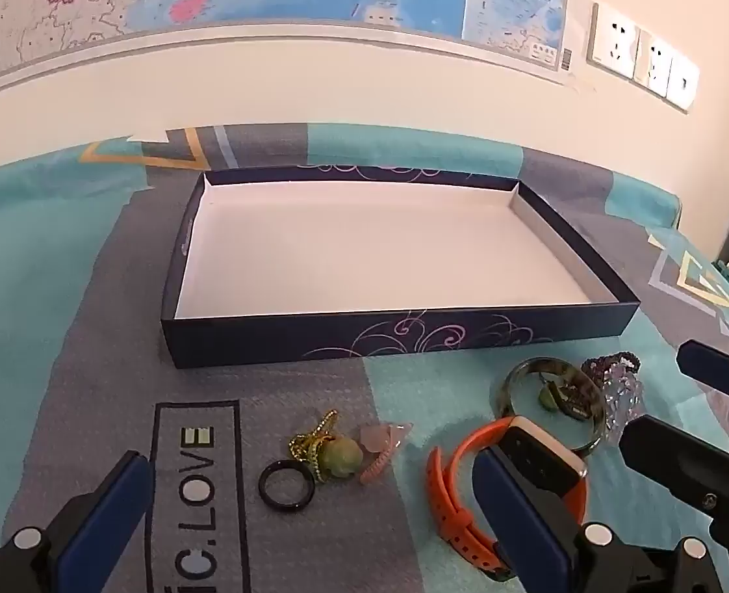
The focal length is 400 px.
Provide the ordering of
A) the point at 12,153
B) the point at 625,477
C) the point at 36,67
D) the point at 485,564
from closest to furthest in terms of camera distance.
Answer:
the point at 485,564 → the point at 625,477 → the point at 36,67 → the point at 12,153

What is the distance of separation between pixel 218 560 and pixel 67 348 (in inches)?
5.74

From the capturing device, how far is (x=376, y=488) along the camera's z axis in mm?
148

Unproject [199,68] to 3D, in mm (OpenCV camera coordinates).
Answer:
(-152, -232, 326)

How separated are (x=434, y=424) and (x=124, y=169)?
37.7 cm

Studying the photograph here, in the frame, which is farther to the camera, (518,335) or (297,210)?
(297,210)

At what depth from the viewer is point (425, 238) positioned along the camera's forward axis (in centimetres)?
30.3

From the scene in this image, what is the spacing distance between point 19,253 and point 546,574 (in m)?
0.383

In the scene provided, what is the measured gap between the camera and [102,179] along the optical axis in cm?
34.0

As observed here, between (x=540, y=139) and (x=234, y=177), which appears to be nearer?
(x=234, y=177)

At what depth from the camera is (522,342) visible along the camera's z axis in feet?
0.733

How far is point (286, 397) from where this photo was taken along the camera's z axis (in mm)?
176

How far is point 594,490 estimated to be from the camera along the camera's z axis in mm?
154

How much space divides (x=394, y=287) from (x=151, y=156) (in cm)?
28.5

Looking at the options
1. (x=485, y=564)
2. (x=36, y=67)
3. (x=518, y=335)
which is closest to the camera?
(x=485, y=564)

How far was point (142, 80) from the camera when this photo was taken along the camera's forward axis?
12.42 inches

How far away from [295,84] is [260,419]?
1.097ft

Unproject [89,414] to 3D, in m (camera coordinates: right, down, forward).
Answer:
(-0.127, 0.053, 0.148)

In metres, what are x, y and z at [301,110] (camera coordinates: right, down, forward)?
(-0.059, -0.194, 0.379)

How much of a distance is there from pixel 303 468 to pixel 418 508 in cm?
5.0

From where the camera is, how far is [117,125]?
0.334 m

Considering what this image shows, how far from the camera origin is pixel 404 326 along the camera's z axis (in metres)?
0.193
